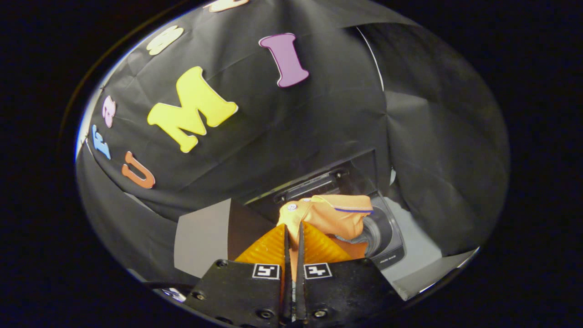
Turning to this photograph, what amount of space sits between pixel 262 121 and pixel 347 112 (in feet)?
1.23

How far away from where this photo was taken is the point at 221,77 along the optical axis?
0.38 m

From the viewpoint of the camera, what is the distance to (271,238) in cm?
10.7

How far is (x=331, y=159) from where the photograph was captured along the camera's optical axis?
815 mm

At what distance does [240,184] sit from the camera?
798mm

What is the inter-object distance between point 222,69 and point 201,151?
1.430 ft

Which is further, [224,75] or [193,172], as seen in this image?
[193,172]

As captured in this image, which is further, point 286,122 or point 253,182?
point 253,182

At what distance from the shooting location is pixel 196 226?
0.35m

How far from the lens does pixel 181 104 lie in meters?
0.39

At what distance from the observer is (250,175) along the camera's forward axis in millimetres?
768

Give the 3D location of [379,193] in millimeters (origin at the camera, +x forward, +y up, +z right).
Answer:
(418, -104, 276)

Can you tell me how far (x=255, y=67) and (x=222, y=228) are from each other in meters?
0.60

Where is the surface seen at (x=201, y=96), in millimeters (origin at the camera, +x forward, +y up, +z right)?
(408, 302, -358)

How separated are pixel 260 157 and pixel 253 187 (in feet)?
0.81

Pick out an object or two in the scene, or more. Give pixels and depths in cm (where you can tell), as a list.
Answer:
- flat grey panel (200, 237): 31.3 cm
- orange collared cloth shirt (332, 214)
- pale grey bench (421, 253)
- dark washing machine drum (380, 232)

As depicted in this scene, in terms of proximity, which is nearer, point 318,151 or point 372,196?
point 372,196

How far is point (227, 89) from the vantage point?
0.43m
